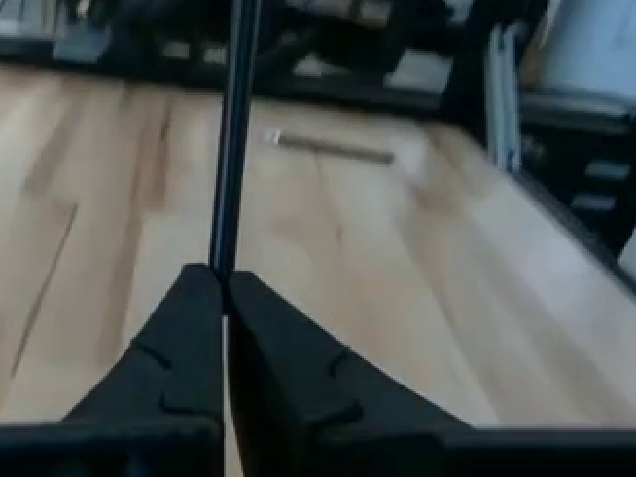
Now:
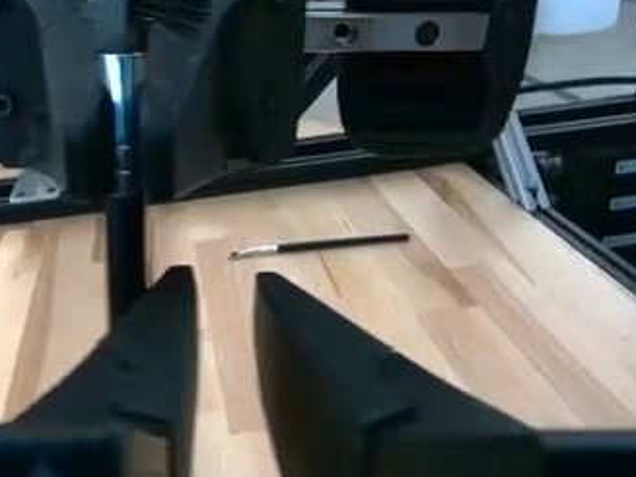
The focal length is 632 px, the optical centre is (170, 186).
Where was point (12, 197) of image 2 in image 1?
[54, 53]
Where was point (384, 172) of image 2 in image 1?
[386, 113]
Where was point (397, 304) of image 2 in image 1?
[372, 197]
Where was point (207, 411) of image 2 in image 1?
[195, 221]
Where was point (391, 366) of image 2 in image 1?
on the gripper
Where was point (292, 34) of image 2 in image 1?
moved
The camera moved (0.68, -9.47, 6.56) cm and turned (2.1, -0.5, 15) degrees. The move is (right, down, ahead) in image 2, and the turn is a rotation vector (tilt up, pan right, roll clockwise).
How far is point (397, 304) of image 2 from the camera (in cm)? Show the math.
In image 1: (372, 197)
Lens distortion: small
With the camera's turn undone = (372, 197) rotated by (-2.1, 0.5, -15) degrees = (377, 166)
Shift in y = 166 − 304 = -138 px
Pixels from centre = 166 − 186 = -20 px
Depth = (focal length × move down − pixels from centre × move ahead) / shift = (632 × (-9.47) − (-20) × 6.56) / (-138) = (-5985.04 − (-131.2)) / (-138) = -5853.84 / (-138) = 42.4 cm
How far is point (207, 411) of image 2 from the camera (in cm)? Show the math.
In image 1: (195, 221)
Lens distortion: small
With the camera's turn undone = (195, 221) rotated by (-2.1, 0.5, -15) degrees = (212, 236)
Shift in y = 236 − 411 = -175 px
Pixels from centre = 236 − 186 = 50 px
Depth = (focal length × move down − pixels from centre × move ahead) / shift = (632 × (-9.47) − 50 × 6.56) / (-175) = (-5985.04 − 328) / (-175) = -6313.04 / (-175) = 36.1 cm
